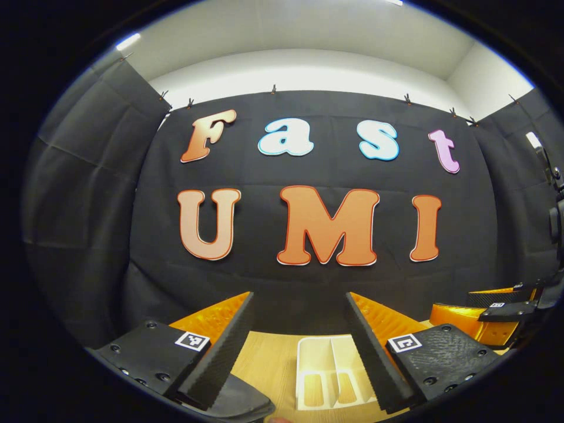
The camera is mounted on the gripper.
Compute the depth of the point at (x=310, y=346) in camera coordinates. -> 40.3cm
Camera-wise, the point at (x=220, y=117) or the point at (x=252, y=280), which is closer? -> the point at (x=252, y=280)
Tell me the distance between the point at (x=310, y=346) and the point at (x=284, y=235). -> 43.3cm
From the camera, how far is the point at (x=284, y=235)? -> 65.6cm
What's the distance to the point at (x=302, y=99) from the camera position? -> 73.6cm
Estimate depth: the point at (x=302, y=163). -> 68.2cm
